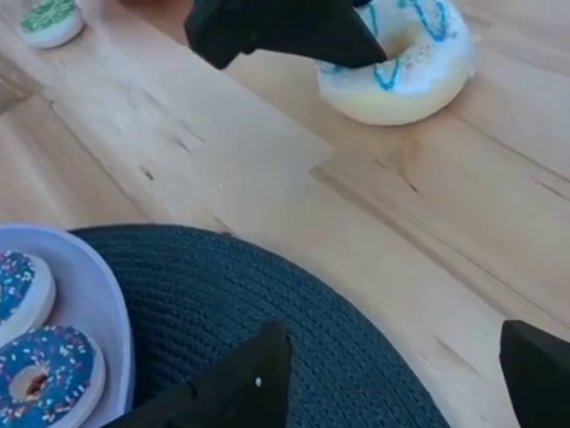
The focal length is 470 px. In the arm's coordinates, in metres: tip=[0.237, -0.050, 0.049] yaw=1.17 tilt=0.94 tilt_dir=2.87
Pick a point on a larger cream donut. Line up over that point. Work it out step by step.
Larger cream donut: pixel (390, 93)
Where the gripper would land: (414, 406)
Error right in the image ≈ -0.001 m
Error up in the image ≈ 0.148 m
Image right, in the arm's axes = (cos(yaw), sin(yaw)) = (cos(1.17), sin(1.17)) = (0.390, 0.921)
Image up, in the arm's axes = (-sin(yaw), cos(yaw)) = (-0.921, 0.390)
Move = error right × image right + error up × image up = -0.001 × (0.390, 0.921) + 0.148 × (-0.921, 0.390) = (-0.137, 0.057) m
New position = tip + move = (0.237, -0.050) + (-0.137, 0.057) = (0.100, 0.007) m
Distance to move = √((-0.137)² + 0.057²) = 0.148 m
Lined up already (within 0.02 m)? 0.148 ≥ 0.02, so no
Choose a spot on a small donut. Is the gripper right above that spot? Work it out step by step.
Small donut: pixel (40, 384)
Where the gripper would land: (414, 406)
Error right in the image ≈ -0.142 m
Error up in the image ≈ 0.012 m
Image right, in the arm's axes = (cos(yaw), sin(yaw)) = (cos(1.17), sin(1.17)) = (0.390, 0.921)
Image up, in the arm's axes = (-sin(yaw), cos(yaw)) = (-0.921, 0.390)
Move = error right × image right + error up × image up = -0.142 × (0.390, 0.921) + 0.012 × (-0.921, 0.390) = (-0.066, -0.126) m
New position = tip + move = (0.237, -0.050) + (-0.066, -0.126) = (0.171, -0.176) m
Distance to move = √((-0.066)² + (-0.126)²) = 0.142 m
Lined up (within 0.02 m)? 0.142 ≥ 0.02, so no
